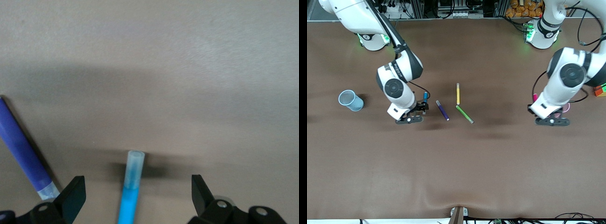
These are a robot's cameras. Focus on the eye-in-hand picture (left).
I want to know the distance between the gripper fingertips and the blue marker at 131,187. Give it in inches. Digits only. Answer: 0.7
